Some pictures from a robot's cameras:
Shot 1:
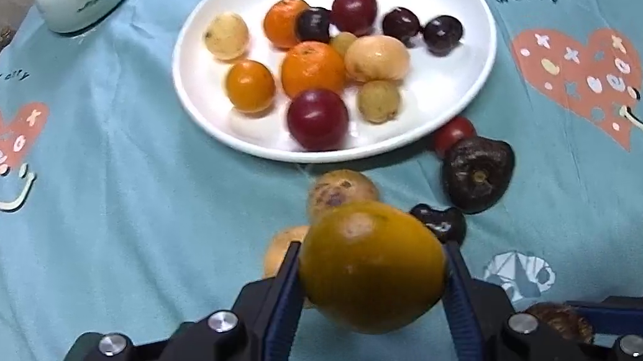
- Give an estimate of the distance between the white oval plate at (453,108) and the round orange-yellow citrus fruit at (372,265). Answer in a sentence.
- The white oval plate at (453,108) and the round orange-yellow citrus fruit at (372,265) sit about 156 millimetres from each other.
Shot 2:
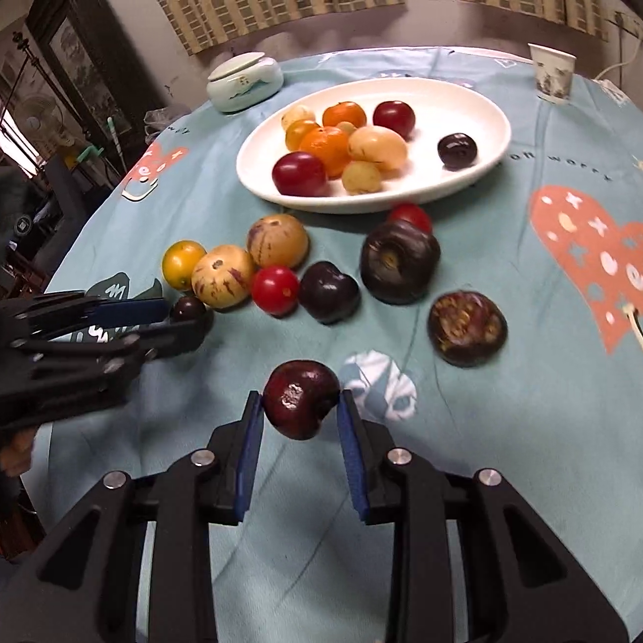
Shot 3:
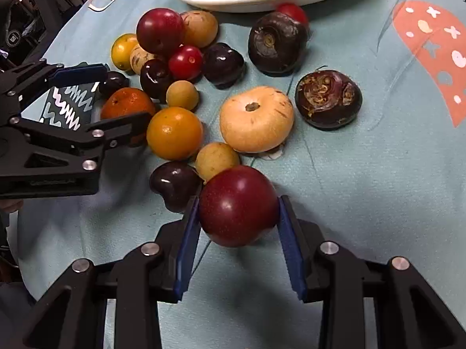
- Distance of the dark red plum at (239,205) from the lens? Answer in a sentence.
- The dark red plum at (239,205) lies at roughly 100 millimetres from the camera.
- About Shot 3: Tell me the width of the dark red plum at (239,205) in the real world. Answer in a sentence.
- Edge to edge, the dark red plum at (239,205) spans 38 millimetres.
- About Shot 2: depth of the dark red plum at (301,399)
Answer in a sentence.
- The distance from the camera to the dark red plum at (301,399) is 116 millimetres.
